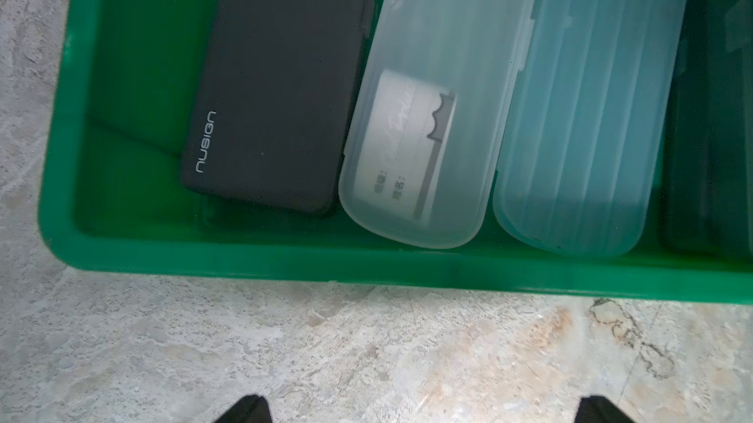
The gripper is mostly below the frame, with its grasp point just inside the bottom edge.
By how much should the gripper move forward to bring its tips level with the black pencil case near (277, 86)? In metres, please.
0.10 m
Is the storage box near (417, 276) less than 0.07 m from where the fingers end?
Yep
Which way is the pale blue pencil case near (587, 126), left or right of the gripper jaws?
Right
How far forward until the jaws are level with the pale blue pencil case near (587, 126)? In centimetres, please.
10 cm
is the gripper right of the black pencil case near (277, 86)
Yep
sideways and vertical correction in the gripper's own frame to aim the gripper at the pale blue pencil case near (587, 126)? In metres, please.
Right by 0.08 m; up by 0.06 m
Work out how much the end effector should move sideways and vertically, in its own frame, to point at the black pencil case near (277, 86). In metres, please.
Left by 0.07 m; up by 0.07 m
